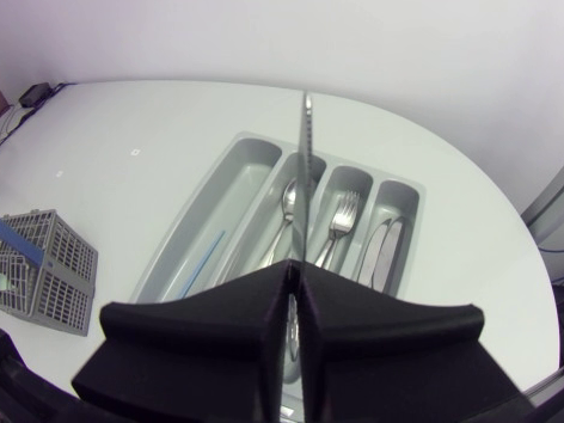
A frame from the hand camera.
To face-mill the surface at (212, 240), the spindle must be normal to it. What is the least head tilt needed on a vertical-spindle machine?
1 degree.
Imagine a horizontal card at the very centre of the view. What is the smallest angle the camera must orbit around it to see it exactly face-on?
33 degrees.
